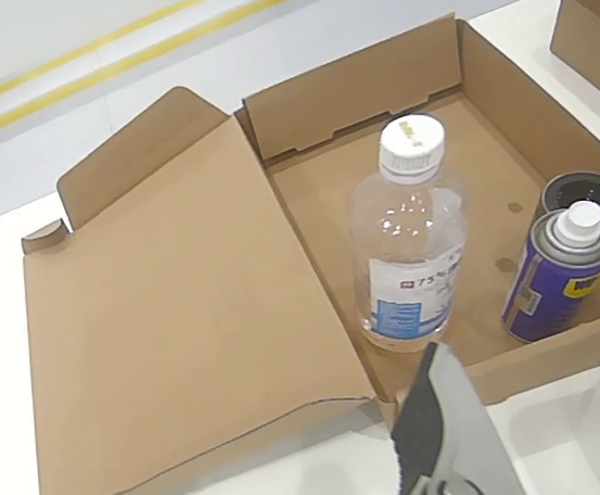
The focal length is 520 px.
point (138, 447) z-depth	35.8 cm
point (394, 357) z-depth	41.2 cm
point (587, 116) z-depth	53.7 cm
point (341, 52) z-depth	200.6 cm
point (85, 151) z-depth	191.3 cm
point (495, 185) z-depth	50.1 cm
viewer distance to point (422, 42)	53.8 cm
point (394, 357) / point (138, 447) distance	20.3 cm
